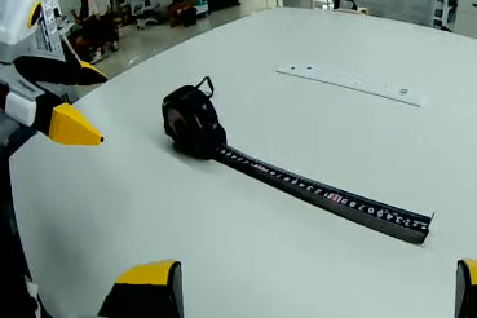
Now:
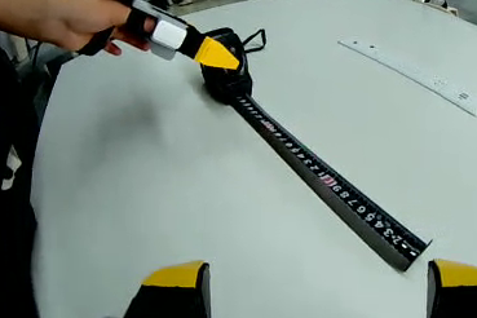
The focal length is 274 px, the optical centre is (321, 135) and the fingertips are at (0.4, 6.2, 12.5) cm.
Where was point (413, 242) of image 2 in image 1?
[420, 219]
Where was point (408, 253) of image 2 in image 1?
[420, 228]
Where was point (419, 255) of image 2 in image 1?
[428, 227]
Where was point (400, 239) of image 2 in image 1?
[409, 221]
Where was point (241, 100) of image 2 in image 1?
[220, 151]
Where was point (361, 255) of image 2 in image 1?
[379, 244]
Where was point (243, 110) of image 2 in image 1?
[228, 160]
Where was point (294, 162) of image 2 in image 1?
[297, 192]
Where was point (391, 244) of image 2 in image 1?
[405, 227]
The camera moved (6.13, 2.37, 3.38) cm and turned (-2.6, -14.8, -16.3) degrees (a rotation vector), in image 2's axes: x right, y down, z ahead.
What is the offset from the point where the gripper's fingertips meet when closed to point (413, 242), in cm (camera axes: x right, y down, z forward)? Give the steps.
Match in image 1: (420, 219)
Lens distortion: large, but it mostly cancels out here
Corrected for the turn = (420, 219) rotated by (2.6, 14.8, 16.3) degrees = (476, 253)
Parallax in x = 476 - 413 = 63 px
Pixels from centre = 476 - 321 = 155 px
Depth = (focal length * move right - pixels from centre * move ahead) / parallax = (274 * 6.13 - 155 * 3.38) / 63 = (1679.62 - 523.9) / 63 = 1155.72 / 63 = 18.3 cm
Right of the camera: about 6.8 cm
Down from the camera: about 7.9 cm
From the fingertips = (right, down, depth) - fingertips = (6.8, 7.9, 18.3) - (0.4, 6.2, 12.5) = (6.4, 1.7, 5.8) cm
Would closing now pinch that exact spot? no
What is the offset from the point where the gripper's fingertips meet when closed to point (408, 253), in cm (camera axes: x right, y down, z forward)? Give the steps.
Match in image 1: (420, 228)
Lens distortion: large, but it mostly cancels out here
Corrected for the turn = (420, 228) rotated by (2.6, 14.8, 16.3) degrees = (473, 262)
Parallax in x = 473 - 408 = 65 px
Pixels from centre = 473 - 321 = 152 px
Depth = (focal length * move right - pixels from centre * move ahead) / parallax = (274 * 6.13 - 152 * 3.38) / 65 = (1679.62 - 513.76) / 65 = 1165.86 / 65 = 17.9 cm
Right of the camera: about 6.4 cm
Down from the camera: about 8.6 cm
From the fingertips = (right, down, depth) - fingertips = (6.4, 8.6, 17.9) - (0.4, 6.2, 12.5) = (6.0, 2.4, 5.4) cm
Would closing now pinch that exact spot? no
